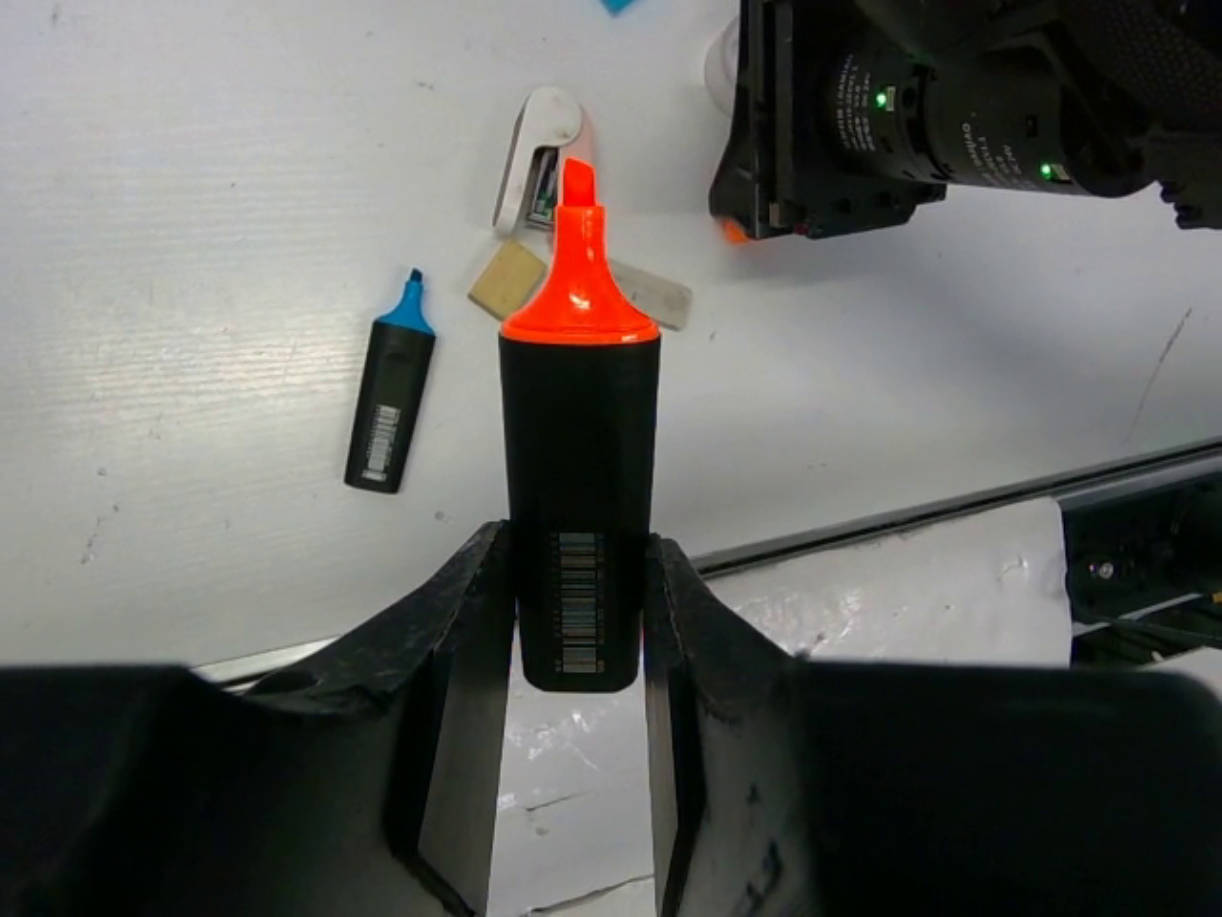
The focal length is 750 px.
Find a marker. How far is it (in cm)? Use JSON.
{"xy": [396, 358], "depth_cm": 32.6}
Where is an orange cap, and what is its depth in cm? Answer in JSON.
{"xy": [579, 306], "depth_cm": 12.1}
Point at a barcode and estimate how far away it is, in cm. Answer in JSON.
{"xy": [579, 549], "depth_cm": 13.6}
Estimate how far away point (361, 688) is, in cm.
7.3
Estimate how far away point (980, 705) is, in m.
0.034
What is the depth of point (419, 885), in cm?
7.8
